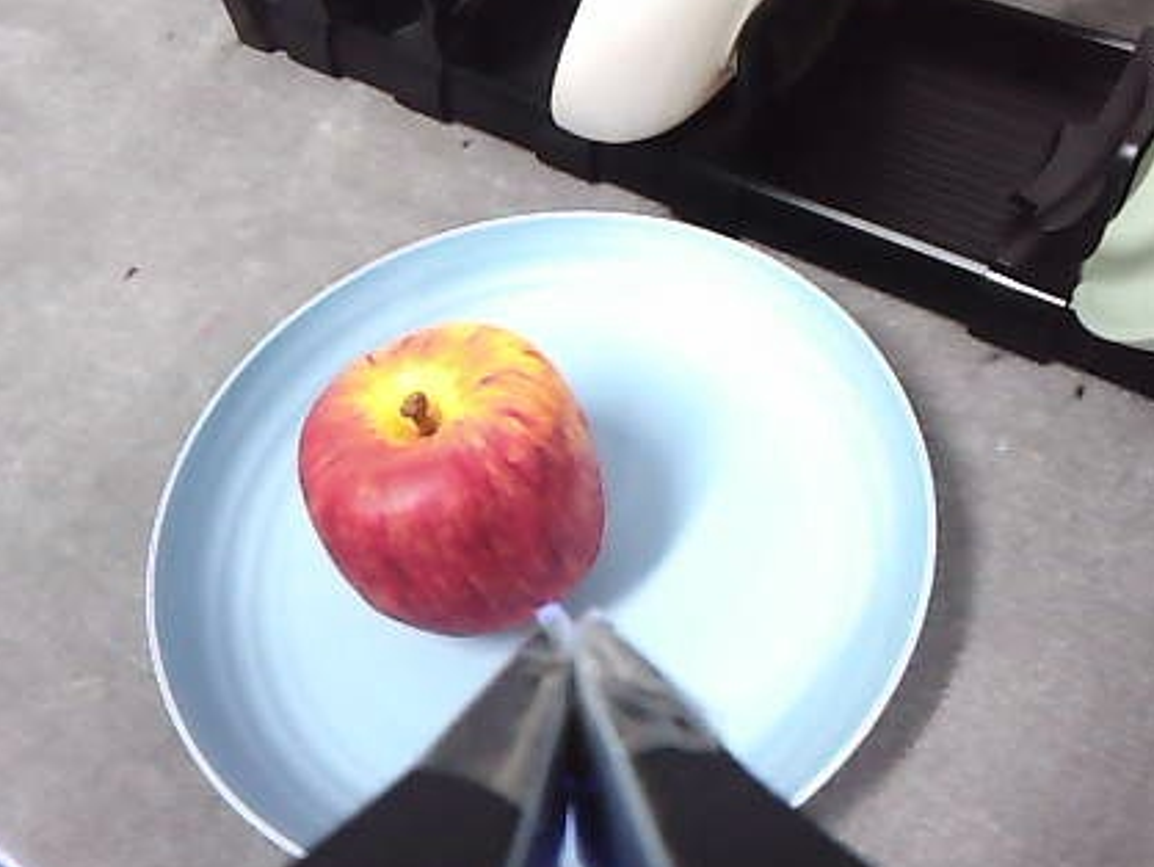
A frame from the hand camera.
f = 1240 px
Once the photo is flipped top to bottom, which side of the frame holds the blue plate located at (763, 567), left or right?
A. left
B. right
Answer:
B
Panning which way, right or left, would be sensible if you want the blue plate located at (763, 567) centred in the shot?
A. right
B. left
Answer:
A
